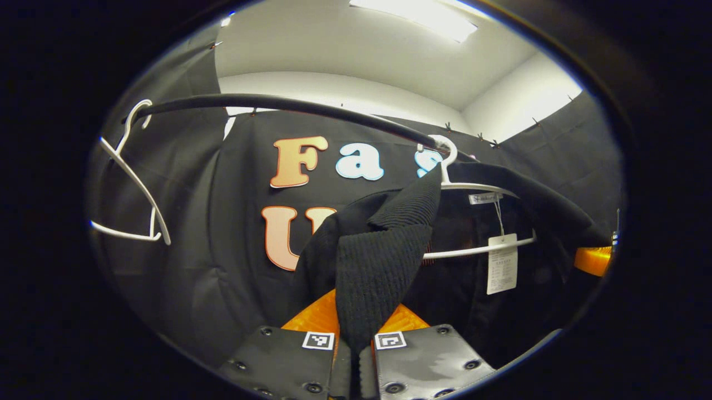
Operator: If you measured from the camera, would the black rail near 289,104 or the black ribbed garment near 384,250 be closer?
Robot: the black ribbed garment
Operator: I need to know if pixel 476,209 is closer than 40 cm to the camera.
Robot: yes
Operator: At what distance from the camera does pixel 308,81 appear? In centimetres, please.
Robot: approximately 148 cm
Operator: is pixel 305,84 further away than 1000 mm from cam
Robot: yes
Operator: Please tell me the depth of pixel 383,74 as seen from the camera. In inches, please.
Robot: approximately 66 in
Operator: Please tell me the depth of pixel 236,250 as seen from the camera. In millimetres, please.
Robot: approximately 693 mm
